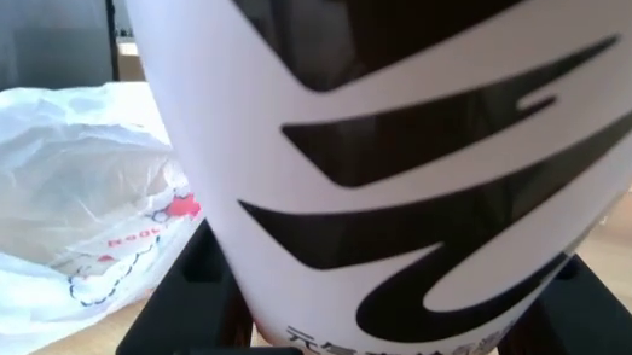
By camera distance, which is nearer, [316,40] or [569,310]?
[316,40]

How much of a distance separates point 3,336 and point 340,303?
319mm

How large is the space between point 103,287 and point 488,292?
1.056 feet

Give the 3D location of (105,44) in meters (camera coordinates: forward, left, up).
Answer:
(0.642, 0.332, 0.211)

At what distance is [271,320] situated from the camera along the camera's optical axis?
0.258ft

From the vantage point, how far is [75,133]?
0.460 metres

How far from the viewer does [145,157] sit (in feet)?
1.672

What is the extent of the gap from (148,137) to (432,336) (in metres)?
0.478

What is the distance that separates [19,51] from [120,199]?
393 mm

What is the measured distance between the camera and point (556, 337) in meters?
0.066

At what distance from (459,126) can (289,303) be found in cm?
4.3

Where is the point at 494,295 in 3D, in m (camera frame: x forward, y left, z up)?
(0.063, -0.029, -0.019)

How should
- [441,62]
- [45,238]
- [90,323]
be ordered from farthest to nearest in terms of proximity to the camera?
1. [45,238]
2. [90,323]
3. [441,62]

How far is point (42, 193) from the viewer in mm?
459

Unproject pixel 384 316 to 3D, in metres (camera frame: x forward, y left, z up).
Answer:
(0.065, -0.011, -0.023)

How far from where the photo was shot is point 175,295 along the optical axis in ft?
0.255

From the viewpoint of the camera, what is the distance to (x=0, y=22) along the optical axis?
26.96 inches

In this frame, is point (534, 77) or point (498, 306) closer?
point (534, 77)

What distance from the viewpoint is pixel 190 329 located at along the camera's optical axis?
0.070 meters

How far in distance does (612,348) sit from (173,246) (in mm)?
309

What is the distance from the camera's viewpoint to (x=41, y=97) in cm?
41.0

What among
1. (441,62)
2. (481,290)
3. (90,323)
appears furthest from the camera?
(90,323)

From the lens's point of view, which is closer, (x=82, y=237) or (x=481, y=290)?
(x=481, y=290)
